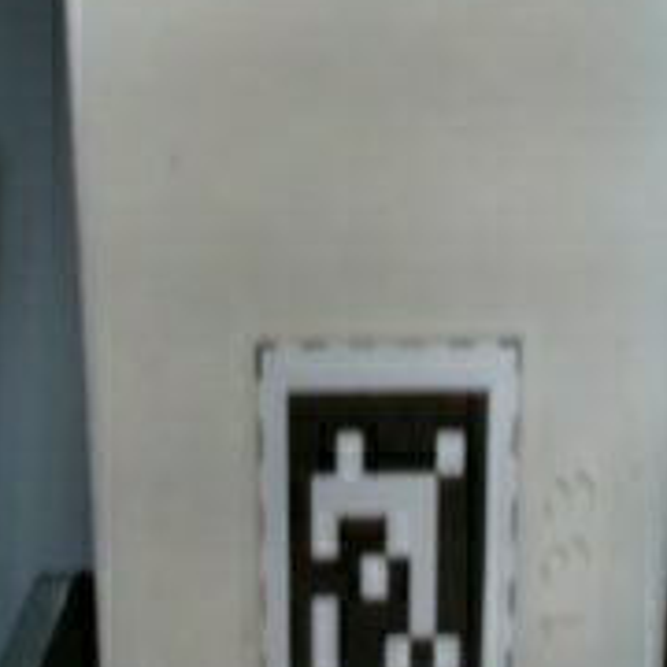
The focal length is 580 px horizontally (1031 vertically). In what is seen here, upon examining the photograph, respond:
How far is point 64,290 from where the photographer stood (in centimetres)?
23.4

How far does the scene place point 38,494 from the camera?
0.248 meters

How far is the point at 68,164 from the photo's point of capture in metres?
0.225

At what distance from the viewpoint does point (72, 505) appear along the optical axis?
0.249m

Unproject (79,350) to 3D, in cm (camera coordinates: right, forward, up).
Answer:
(-10.4, 23.9, -0.4)

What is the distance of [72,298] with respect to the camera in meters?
0.235

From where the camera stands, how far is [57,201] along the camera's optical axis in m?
0.227

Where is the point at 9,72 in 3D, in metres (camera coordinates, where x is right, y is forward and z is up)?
(-0.121, 0.216, 0.055)

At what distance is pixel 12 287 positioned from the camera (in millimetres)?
232

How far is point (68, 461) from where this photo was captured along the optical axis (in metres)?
0.246

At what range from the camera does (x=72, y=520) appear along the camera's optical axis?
25.0 cm

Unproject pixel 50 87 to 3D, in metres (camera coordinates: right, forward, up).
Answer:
(-0.107, 0.218, 0.052)
